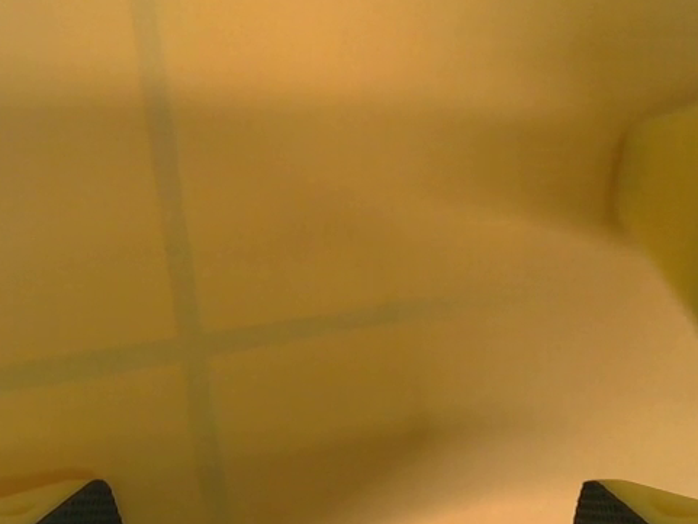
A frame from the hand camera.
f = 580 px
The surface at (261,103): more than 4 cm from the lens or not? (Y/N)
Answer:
Y
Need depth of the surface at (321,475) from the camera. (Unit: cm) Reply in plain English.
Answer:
The z-distance from the camera to the surface at (321,475) is 10.4 cm.
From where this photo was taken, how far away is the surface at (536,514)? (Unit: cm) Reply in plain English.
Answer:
From where the picture was taken, the surface at (536,514) is about 12.2 cm away.
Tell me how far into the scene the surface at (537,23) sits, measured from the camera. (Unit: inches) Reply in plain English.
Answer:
In camera coordinates, the surface at (537,23) has a depth of 4.8 in.
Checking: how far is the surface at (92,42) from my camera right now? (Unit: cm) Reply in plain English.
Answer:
Measured from the camera, the surface at (92,42) is 9.1 cm away.
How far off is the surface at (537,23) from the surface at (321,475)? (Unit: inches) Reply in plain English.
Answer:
The straight-line distance between the surface at (321,475) and the surface at (537,23) is 4.0 in.
